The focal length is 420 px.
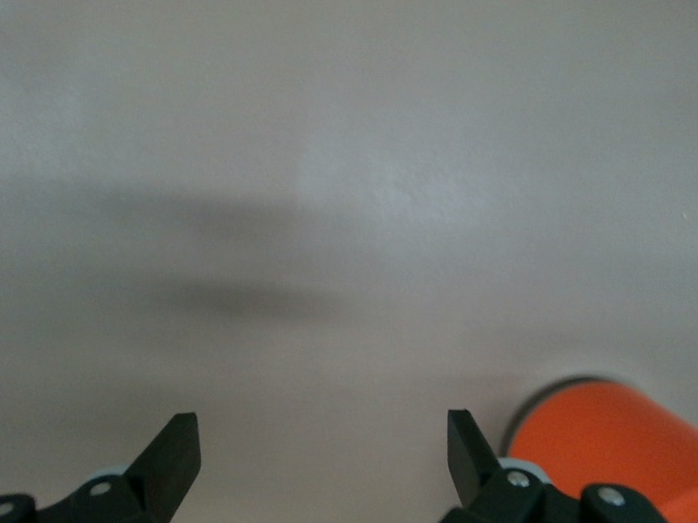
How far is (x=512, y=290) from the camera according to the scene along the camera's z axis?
0.422 meters

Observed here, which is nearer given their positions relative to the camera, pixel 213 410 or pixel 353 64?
pixel 353 64

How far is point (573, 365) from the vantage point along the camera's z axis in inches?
17.22

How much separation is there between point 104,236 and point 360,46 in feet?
0.974

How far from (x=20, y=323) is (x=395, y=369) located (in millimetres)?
368

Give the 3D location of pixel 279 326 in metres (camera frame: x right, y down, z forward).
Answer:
(-0.071, 0.062, 0.416)

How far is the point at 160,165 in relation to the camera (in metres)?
0.388

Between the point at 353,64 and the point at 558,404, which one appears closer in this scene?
the point at 353,64

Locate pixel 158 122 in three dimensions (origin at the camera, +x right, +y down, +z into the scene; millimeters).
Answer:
(-176, -129, 383)

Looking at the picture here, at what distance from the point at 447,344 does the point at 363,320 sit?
0.089 metres

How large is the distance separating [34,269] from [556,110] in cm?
51.8

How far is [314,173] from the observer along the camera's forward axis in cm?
39.6

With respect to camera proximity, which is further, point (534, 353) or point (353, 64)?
point (534, 353)

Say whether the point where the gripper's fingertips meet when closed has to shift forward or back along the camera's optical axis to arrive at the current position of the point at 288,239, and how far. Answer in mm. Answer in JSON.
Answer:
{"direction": "forward", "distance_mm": 240}

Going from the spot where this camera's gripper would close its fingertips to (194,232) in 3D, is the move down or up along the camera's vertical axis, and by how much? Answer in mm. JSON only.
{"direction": "up", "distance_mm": 89}

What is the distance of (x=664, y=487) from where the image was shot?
0.291 metres

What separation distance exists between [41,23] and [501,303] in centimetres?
49.2

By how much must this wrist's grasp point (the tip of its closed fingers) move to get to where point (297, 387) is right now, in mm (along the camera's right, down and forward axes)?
(-44, 66, 263)

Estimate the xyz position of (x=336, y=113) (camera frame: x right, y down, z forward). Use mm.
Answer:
(-14, -138, 389)

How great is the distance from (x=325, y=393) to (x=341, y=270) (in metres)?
0.128

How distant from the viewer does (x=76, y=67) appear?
37.2 cm

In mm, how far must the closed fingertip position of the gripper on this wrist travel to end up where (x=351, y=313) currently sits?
255

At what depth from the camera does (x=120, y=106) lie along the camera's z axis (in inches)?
14.91

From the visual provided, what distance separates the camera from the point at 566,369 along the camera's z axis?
438mm

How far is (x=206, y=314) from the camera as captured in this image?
41.1 cm
